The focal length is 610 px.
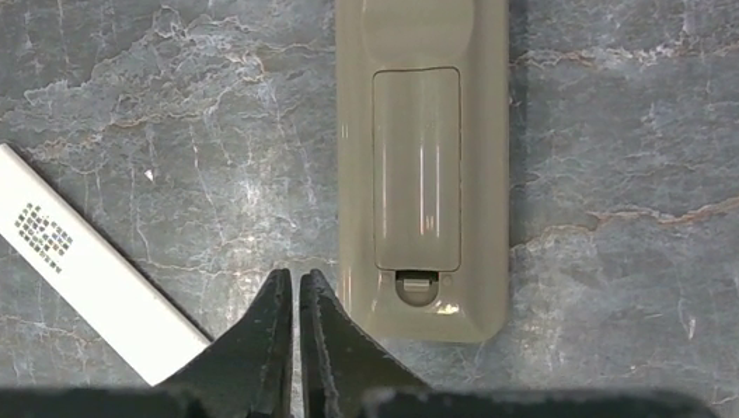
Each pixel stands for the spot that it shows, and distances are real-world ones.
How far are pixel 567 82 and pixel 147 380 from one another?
17.2cm

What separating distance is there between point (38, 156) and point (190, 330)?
0.292ft

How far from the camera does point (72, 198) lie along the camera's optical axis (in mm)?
216

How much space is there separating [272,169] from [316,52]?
0.041 metres

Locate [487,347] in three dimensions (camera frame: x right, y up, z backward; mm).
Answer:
(36, -43, -193)

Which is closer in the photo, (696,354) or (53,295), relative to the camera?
(696,354)

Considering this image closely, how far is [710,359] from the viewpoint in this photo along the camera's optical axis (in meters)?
0.182

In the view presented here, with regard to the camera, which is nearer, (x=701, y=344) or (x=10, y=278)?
(x=701, y=344)

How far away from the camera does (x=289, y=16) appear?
19.7 cm

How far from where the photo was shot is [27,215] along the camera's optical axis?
214mm

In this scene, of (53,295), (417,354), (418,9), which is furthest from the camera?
(53,295)

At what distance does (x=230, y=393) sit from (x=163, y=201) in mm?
149

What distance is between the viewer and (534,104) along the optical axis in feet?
0.610

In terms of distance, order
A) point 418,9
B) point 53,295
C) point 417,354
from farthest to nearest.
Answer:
point 53,295
point 417,354
point 418,9

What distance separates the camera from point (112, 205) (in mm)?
213

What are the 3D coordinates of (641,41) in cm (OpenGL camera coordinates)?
(7.6, 4.7, -18.0)

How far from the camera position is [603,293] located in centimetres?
18.6

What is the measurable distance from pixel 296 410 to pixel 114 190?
5.94 inches

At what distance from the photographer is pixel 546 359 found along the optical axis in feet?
0.624

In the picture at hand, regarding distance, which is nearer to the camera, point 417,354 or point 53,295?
point 417,354

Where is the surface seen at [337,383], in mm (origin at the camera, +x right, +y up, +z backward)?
(-4, -23, -80)

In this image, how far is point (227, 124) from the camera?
203 millimetres

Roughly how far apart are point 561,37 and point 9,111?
0.197 meters
